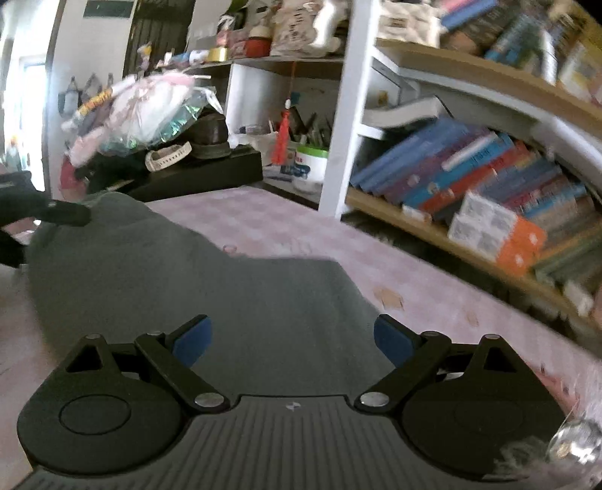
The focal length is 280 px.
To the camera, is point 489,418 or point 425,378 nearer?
point 489,418

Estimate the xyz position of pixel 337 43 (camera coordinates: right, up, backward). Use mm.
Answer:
(85, 377, -408)

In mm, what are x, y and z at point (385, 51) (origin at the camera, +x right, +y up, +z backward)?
(159, 334, -366)

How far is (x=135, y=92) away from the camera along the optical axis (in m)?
0.442

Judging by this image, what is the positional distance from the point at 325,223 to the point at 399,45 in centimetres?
32.5

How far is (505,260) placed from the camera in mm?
324

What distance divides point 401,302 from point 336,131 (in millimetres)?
293

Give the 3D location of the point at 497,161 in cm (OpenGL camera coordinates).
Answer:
(32.9, 14.2, -34.2)

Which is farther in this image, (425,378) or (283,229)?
(283,229)

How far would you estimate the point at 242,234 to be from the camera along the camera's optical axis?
0.369m

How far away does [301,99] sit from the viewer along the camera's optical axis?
786 mm

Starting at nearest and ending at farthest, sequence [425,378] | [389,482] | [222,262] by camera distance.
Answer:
[389,482], [425,378], [222,262]

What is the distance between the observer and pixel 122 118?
431mm

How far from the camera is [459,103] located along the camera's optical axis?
46.3cm

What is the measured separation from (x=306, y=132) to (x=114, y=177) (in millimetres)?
471

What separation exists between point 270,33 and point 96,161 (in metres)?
0.486

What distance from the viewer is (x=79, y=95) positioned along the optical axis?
60.08 inches

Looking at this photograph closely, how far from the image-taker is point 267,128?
0.778 m

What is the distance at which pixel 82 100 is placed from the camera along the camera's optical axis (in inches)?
61.87

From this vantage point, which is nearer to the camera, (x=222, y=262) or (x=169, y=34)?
(x=222, y=262)

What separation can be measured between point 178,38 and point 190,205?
1414 mm

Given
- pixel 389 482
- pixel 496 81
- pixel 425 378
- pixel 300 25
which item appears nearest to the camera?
pixel 389 482

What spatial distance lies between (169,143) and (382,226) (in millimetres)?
453
